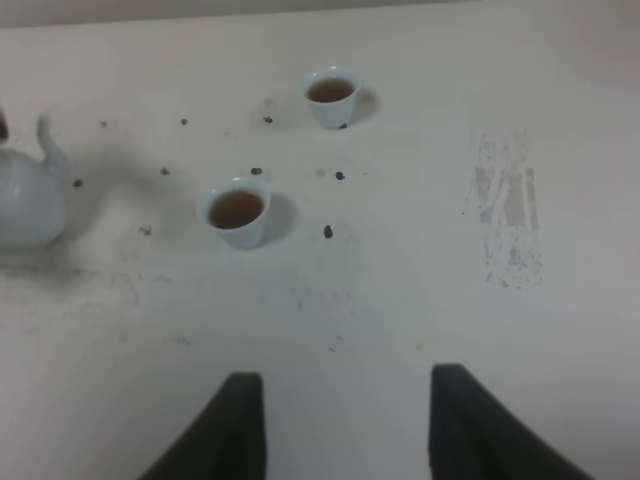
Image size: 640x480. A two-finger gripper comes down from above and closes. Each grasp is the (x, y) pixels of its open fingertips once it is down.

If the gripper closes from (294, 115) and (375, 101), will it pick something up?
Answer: Yes

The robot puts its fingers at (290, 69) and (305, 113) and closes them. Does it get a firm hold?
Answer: No

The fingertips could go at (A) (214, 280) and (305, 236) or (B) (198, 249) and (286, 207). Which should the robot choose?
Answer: B

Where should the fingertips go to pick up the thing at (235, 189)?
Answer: [[195, 242], [288, 210]]

